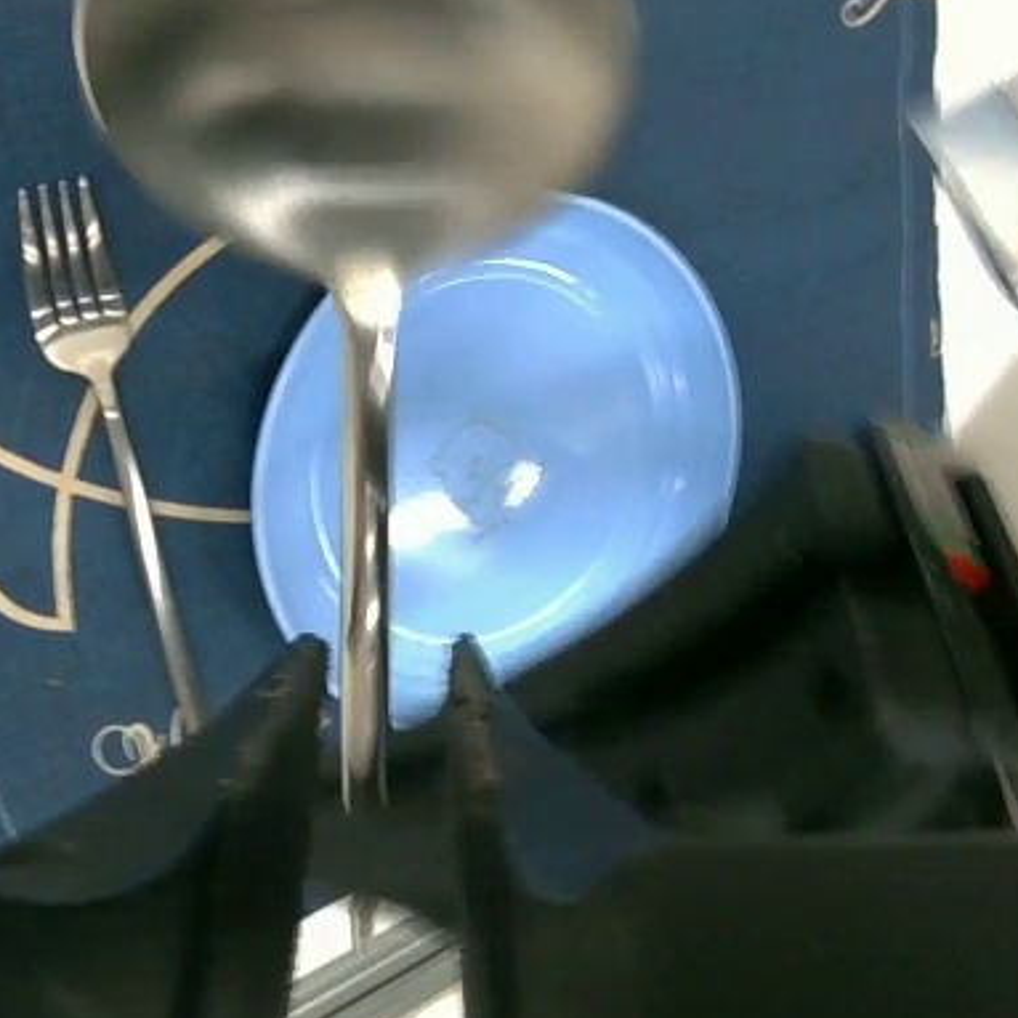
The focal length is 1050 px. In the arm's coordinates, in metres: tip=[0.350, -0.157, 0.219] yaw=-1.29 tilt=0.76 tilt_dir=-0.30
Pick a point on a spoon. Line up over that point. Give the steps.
Spoon: at (352, 78)
Spot straight below the gripper: (106, 436)
Offset right in the image ≈ 0.008 m
Offset up in the image ≈ 0.080 m
Image right, in the arm's axes = (cos(yaw), sin(yaw)) = (cos(-1.29), sin(-1.29)) = (0.277, -0.961)
Image up, in the arm's axes = (-sin(yaw), cos(yaw)) = (0.961, 0.277)
Move = offset right × image right + offset up × image up = 0.008 × (0.277, -0.961) + 0.080 × (0.961, 0.277) = (0.079, 0.014) m
New position = tip + move = (0.350, -0.157) + (0.079, 0.014) = (0.429, -0.143) m
Distance to move = √(0.079² + 0.014²) = 0.080 m
Lined up already (within 0.02 m)? 0.080 ≥ 0.02, so no
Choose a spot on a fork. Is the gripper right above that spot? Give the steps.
Fork: at (81, 317)
Spot straight below the gripper: (106, 436)
Offset right in the image ≈ -0.004 m
Offset up in the image ≈ 0.036 m
Image right, in the arm's axes = (cos(yaw), sin(yaw)) = (cos(-1.29), sin(-1.29)) = (0.277, -0.961)
Image up, in the arm's axes = (-sin(yaw), cos(yaw)) = (0.961, 0.277)
Move = offset right × image right + offset up × image up = -0.004 × (0.277, -0.961) + 0.036 × (0.961, 0.277) = (0.033, 0.014) m
New position = tip + move = (0.350, -0.157) + (0.033, 0.014) = (0.383, -0.143) m
Distance to move = √(0.033² + 0.014²) = 0.036 m
Lined up (within 0.02 m)? 0.036 ≥ 0.02, so no
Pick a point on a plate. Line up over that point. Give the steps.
Plate: at (564, 423)
Spot straight below the gripper: (106, 436)
Offset right in the image ≈ 0.172 m
Offset up in the image ≈ -0.009 m
Image right, in the arm's axes = (cos(yaw), sin(yaw)) = (cos(-1.29), sin(-1.29)) = (0.277, -0.961)
Image up, in the arm's axes = (-sin(yaw), cos(yaw)) = (0.961, 0.277)
Move = offset right × image right + offset up × image up = 0.172 × (0.277, -0.961) + (-0.009) × (0.961, 0.277) = (0.039, -0.168) m
New position = tip + move = (0.350, -0.157) + (0.039, -0.168) = (0.389, -0.325) m
Distance to move = √(0.039² + (-0.168)²) = 0.172 m
Lined up already (within 0.02 m)? 0.172 ≥ 0.02, so no
